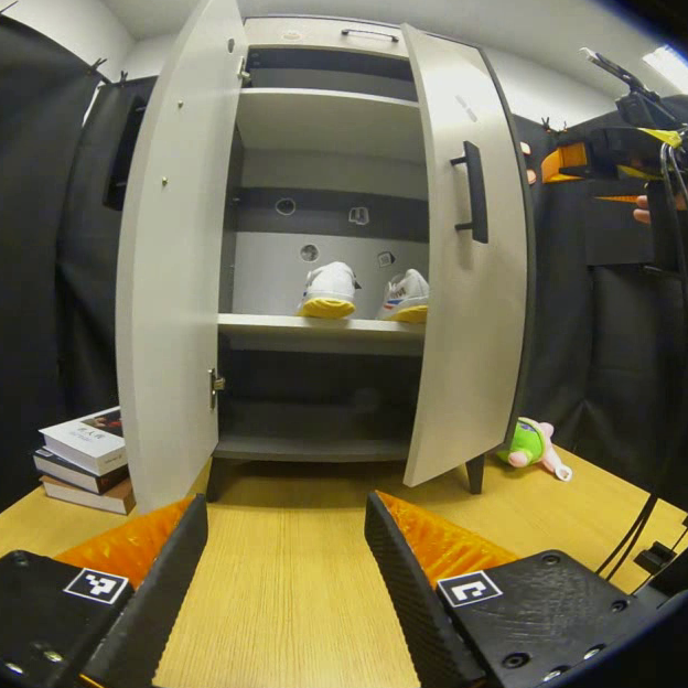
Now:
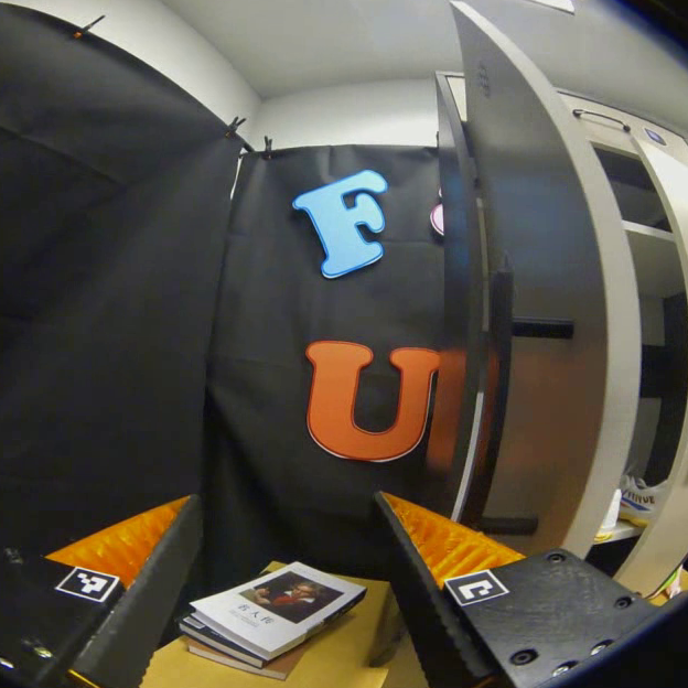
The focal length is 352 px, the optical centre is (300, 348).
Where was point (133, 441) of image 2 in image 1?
[1, 318]
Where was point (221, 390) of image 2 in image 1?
[69, 273]
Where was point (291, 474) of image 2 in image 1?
hidden
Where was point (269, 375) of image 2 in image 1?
[106, 254]
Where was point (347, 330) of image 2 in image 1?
hidden
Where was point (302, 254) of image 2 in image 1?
hidden
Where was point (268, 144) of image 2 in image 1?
[123, 77]
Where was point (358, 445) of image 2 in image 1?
hidden
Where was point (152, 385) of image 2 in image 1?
[14, 269]
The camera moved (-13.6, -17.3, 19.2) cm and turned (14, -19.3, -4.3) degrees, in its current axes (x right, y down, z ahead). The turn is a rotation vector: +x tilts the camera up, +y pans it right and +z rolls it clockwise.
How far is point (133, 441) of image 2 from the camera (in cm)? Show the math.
In image 1: (1, 318)
Lens distortion: too large to triangulate
Depth by eye ≈ 67.3 cm
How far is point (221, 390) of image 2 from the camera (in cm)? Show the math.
In image 1: (69, 273)
Lens distortion: too large to triangulate
Depth by eye ≈ 86.8 cm
